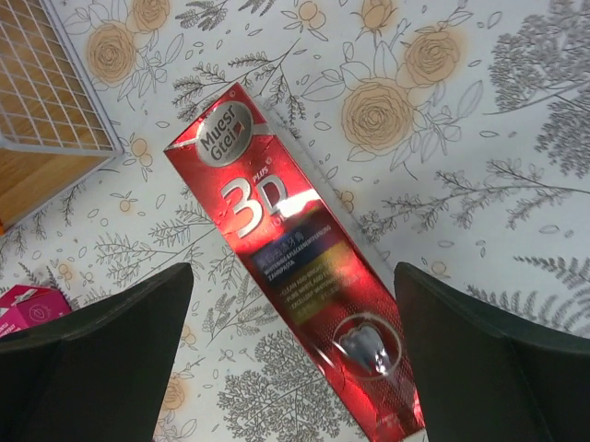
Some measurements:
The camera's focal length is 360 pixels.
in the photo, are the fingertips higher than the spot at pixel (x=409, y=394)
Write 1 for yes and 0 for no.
1
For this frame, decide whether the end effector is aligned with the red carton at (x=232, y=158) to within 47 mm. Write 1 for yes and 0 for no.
1
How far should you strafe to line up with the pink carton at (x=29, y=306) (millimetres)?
left by 188
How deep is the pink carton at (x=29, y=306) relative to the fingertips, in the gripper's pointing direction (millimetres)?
37
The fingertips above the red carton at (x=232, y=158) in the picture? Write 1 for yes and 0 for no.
0
